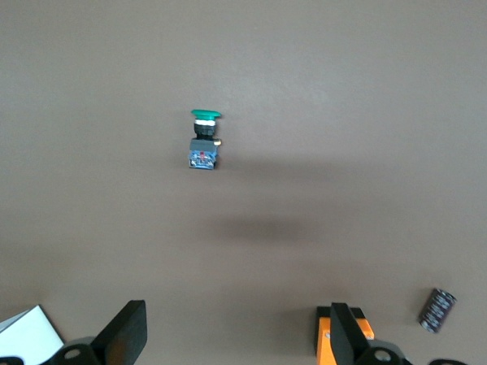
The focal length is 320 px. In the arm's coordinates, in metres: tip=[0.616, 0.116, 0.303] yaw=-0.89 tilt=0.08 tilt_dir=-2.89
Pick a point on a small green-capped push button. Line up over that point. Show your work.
Small green-capped push button: at (203, 114)
Where the gripper would land: (259, 198)
Offset right in the image ≈ -0.070 m
Offset up in the image ≈ 0.118 m
Image right, in the arm's axes = (cos(yaw), sin(yaw)) = (cos(-0.89), sin(-0.89)) = (0.629, -0.777)
Image up, in the arm's axes = (-sin(yaw), cos(yaw)) = (0.777, 0.629)
Move = offset right · image right + offset up · image up = -0.070 · (0.629, -0.777) + 0.118 · (0.777, 0.629) = (0.048, 0.129) m
New position = tip + move = (0.616, 0.116) + (0.048, 0.129) = (0.664, 0.245) m
Length of the move = √(0.048² + 0.129²) = 0.138 m
Lined up to begin with (within 0.02 m)? 0.138 ≥ 0.02, so no
